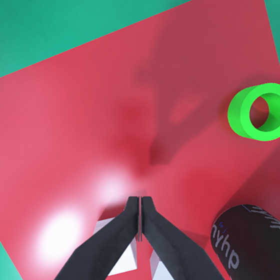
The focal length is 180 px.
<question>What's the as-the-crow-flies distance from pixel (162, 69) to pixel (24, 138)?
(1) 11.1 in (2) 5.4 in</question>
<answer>2</answer>
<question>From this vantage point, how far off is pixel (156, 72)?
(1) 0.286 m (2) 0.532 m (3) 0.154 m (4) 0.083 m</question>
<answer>3</answer>
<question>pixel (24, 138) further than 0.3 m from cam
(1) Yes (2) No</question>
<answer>2</answer>
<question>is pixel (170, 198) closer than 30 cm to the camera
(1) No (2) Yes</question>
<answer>2</answer>
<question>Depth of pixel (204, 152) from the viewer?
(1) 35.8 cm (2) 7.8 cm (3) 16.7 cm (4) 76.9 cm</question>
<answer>3</answer>
